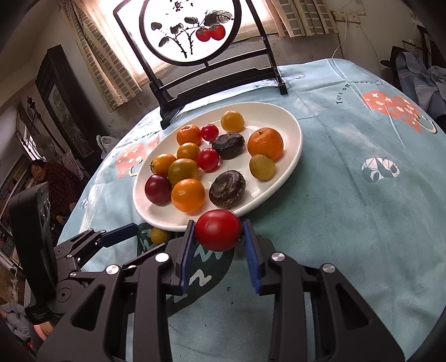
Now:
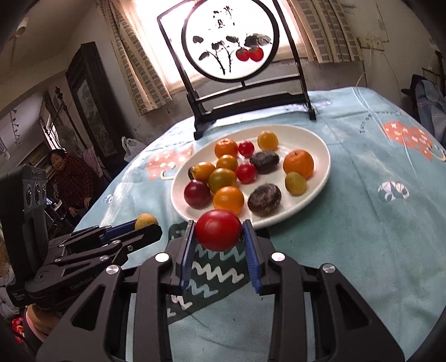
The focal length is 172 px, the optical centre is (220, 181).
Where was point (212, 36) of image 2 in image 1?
[170, 20]
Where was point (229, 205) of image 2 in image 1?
[187, 199]
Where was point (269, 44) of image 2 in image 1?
[231, 20]
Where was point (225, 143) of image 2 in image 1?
[186, 130]
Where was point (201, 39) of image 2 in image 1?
[159, 25]
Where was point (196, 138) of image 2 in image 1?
[163, 127]
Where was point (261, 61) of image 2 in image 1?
[223, 38]
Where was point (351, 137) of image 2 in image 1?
[327, 109]
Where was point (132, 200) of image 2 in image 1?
[104, 202]
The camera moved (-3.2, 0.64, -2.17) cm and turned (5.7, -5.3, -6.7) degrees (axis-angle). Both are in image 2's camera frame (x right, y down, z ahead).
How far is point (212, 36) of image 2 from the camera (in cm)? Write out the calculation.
Same point in image 1: (170, 20)
Lens distortion: too large to triangulate
Estimated depth: about 36.3 cm
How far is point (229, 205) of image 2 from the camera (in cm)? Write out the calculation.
Same point in image 1: (187, 199)
Lens distortion: small
With the camera's turn undone = (187, 199) rotated by (-5.7, 5.3, 6.7) degrees = (200, 213)
Disparity in x = 200 - 229 = -29 px
Pixels from centre = 200 - 220 = -20 px
Depth = (focal length * move right - pixels from centre * move ahead) / disparity = (172 * (-3.2) - (-20) * (-2.17)) / (-29) = (-550.4 - 43.4) / (-29) = -593.8 / (-29) = 20.5 cm
